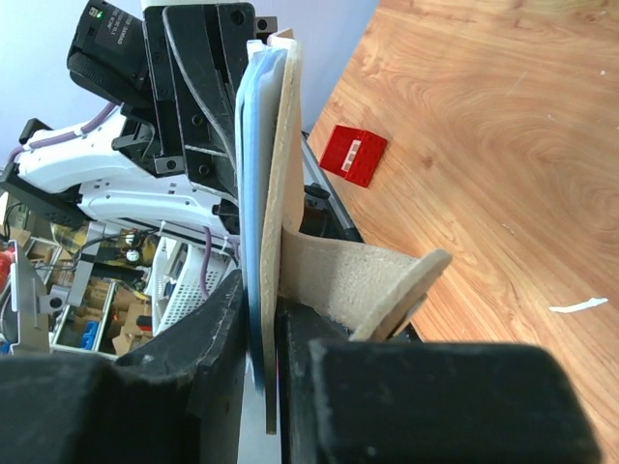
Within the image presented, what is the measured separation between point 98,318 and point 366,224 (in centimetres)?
415.8

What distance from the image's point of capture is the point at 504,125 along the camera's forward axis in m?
0.357

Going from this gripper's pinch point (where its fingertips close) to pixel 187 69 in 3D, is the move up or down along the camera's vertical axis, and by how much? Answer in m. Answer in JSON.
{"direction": "up", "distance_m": 0.105}

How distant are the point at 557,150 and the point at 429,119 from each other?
0.164m

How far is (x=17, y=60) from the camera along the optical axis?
0.630m

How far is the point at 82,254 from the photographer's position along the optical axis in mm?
830

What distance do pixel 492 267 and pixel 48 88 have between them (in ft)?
2.367

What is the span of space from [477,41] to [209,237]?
0.608 m

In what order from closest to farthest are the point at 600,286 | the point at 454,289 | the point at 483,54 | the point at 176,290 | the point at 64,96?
the point at 600,286 < the point at 454,289 < the point at 483,54 < the point at 64,96 < the point at 176,290

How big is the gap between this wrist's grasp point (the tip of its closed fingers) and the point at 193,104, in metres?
0.137

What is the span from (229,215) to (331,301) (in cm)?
39.7

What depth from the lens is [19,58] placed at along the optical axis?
0.630 meters

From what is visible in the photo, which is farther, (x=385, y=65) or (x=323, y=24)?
(x=323, y=24)

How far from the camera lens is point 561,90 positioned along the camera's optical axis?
319 mm

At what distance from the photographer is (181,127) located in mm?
238

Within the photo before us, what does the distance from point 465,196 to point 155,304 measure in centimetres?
90.8

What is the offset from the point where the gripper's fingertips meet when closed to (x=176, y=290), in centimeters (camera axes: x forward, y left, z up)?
(76.8, 28.3, -11.5)

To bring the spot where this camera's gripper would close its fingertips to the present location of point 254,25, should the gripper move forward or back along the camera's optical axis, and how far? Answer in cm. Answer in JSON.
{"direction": "forward", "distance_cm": 8.0}

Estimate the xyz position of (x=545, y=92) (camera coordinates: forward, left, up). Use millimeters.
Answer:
(331, -182, 108)

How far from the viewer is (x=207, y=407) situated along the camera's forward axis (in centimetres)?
6.3

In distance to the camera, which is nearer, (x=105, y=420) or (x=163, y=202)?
(x=105, y=420)

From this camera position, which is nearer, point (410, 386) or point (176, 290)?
point (410, 386)

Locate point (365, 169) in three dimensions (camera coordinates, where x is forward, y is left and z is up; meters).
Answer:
(0.513, -0.067, 0.076)

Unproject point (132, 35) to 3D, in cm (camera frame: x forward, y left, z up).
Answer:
(28.6, 12.6, 14.1)

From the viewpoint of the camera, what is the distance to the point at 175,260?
0.955 m

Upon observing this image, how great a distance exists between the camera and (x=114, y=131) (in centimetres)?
39.0

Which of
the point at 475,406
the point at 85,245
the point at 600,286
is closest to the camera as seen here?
the point at 475,406
